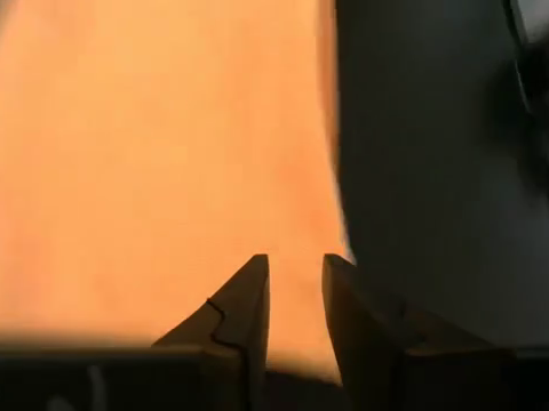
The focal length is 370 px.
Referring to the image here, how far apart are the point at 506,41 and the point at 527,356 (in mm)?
269

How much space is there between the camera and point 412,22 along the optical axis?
0.238 metres

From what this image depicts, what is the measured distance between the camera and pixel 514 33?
0.804 ft

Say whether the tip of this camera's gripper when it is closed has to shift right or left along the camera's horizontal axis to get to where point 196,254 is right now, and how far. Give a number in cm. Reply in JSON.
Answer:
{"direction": "left", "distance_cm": 4.5}

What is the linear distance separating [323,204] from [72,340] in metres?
0.134

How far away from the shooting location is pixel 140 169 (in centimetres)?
18.6

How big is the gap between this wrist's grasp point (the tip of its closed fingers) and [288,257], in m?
0.073

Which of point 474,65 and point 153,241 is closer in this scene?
point 153,241

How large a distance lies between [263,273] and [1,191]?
156 mm

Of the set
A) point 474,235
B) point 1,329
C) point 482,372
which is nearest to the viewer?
point 482,372

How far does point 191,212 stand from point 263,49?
10.7 cm

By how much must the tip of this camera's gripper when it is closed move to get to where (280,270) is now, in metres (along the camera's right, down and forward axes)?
(-0.004, 0.011, 0.070)

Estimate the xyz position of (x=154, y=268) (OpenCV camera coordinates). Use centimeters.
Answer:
(-5.7, 3.0, 17.3)

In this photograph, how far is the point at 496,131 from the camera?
0.220 metres

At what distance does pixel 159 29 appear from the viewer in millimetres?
213

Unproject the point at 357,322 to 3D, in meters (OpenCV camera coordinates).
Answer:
(0.017, 0.025, 0.078)

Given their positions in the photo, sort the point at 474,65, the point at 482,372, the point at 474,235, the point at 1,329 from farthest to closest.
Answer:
the point at 474,65 > the point at 474,235 > the point at 1,329 > the point at 482,372

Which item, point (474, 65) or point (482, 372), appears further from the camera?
point (474, 65)

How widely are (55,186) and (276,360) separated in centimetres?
13.5

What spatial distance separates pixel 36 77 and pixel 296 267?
17.2cm

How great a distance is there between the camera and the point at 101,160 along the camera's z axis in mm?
185

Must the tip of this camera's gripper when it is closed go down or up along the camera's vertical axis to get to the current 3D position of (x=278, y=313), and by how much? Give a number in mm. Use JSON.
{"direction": "down", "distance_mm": 30}

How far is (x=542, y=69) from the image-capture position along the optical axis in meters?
0.203

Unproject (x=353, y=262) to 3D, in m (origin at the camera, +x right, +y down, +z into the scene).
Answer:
(0.039, 0.028, 0.186)

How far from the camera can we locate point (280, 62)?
216 millimetres

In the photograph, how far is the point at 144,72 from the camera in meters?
0.203
